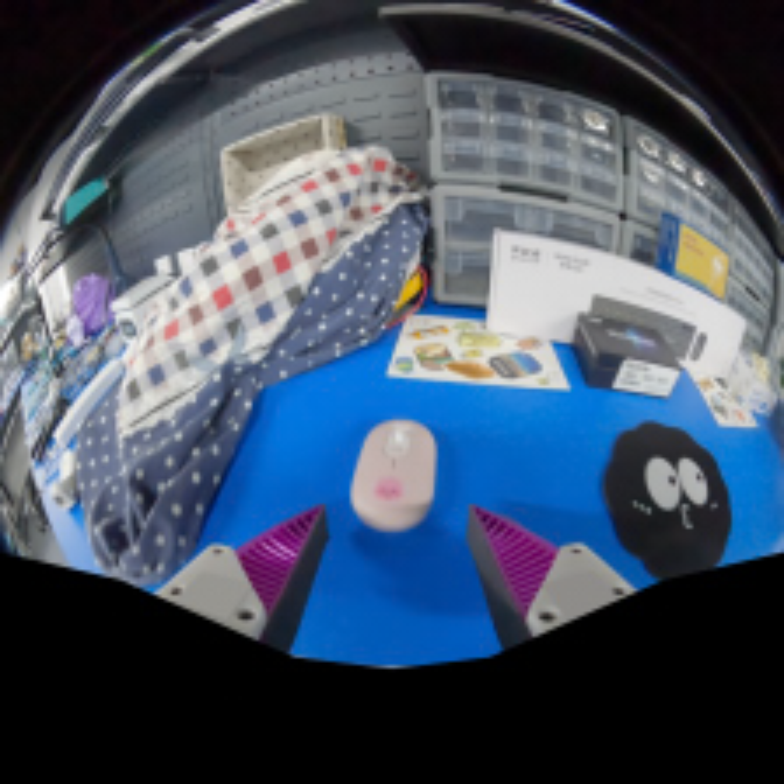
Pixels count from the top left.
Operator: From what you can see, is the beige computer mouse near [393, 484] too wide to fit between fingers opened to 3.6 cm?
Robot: yes
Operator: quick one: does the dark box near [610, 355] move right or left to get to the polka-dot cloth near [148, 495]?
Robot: left
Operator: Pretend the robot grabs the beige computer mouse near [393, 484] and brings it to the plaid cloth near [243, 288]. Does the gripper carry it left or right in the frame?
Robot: left
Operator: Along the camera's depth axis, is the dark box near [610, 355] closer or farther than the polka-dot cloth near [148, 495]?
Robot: farther
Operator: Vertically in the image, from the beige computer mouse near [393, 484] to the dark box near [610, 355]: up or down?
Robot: up
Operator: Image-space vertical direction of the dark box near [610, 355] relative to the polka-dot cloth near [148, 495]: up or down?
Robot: up
